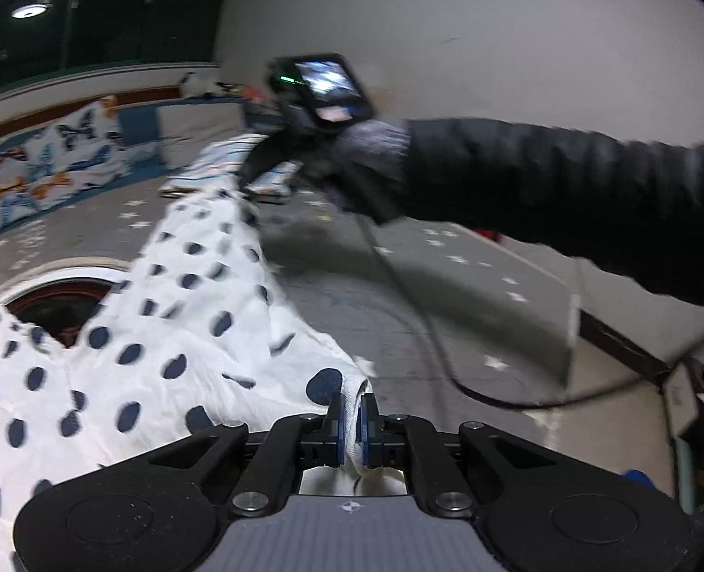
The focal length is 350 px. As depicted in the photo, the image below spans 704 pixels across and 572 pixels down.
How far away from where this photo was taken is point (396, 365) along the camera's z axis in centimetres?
26.1

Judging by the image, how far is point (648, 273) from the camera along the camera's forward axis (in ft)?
0.700

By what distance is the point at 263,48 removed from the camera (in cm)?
214.3

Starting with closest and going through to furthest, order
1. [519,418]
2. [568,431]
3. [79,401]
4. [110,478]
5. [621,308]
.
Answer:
[110,478], [79,401], [519,418], [568,431], [621,308]

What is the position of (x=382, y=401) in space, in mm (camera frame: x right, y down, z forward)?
(21, 78, 228)

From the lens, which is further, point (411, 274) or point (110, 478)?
point (411, 274)

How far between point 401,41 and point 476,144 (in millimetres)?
1884

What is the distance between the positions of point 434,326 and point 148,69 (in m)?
2.822

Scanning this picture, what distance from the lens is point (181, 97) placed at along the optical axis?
6.383 ft

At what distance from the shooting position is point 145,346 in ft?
0.681

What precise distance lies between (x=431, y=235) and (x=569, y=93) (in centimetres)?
145.9

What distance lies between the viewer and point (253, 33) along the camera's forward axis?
2131 millimetres

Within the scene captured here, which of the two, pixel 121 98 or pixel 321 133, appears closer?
pixel 321 133

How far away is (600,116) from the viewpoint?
119.2 centimetres

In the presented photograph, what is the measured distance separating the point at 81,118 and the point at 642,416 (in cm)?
317.6

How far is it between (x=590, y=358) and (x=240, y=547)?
1924mm

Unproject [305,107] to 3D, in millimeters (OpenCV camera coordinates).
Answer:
(-39, -153, 271)

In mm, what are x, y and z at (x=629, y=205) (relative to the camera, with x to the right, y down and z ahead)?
(206, -66, 196)

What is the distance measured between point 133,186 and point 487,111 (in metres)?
1.647

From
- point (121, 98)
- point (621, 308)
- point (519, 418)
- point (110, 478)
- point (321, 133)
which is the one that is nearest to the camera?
point (110, 478)

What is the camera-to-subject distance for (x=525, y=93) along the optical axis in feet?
4.513

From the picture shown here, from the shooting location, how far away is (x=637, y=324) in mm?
1350

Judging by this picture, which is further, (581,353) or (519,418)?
(581,353)
